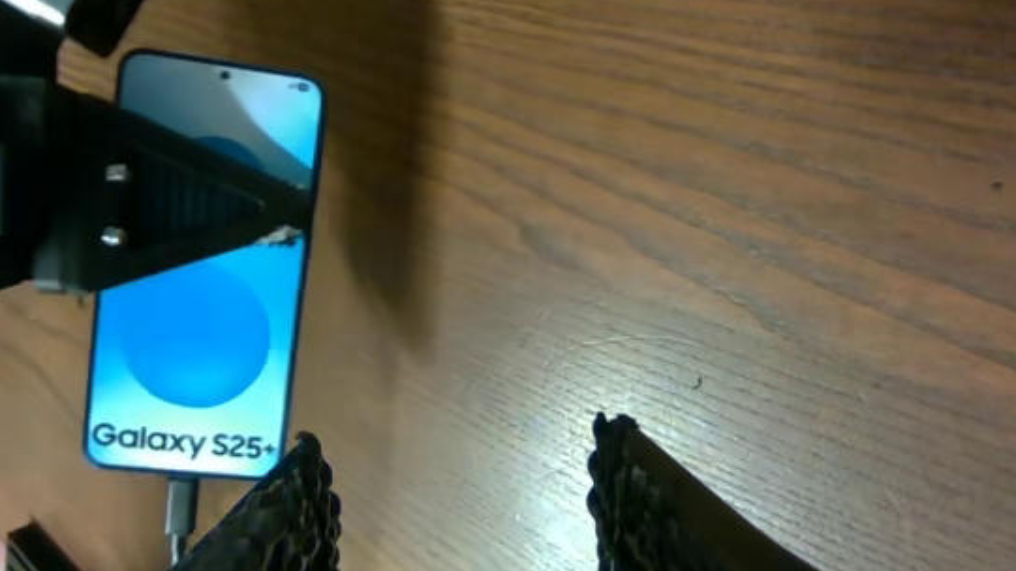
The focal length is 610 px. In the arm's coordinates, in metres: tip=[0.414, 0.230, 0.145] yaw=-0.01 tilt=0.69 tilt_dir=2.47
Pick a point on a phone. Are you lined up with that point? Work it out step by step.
Phone: at (196, 325)
Going straight down, the gripper lands at: (672, 352)
Offset right in the picture ≈ -0.152 m
Offset up in the picture ≈ 0.007 m
Picture right, in the arm's axes = (cos(yaw), sin(yaw)) = (cos(-0.01), sin(-0.01)) = (1.000, -0.010)
Picture up, in the arm's axes = (-sin(yaw), cos(yaw)) = (0.010, 1.000)
Move = offset right × picture right + offset up × picture up = -0.152 × (1.000, -0.010) + 0.007 × (0.010, 1.000) = (-0.152, 0.009) m
New position = tip + move = (0.414, 0.230) + (-0.152, 0.009) = (0.262, 0.239) m
Distance to move = √((-0.152)² + 0.009²) = 0.152 m
Lined up (within 0.02 m)? 0.152 ≥ 0.02, so no
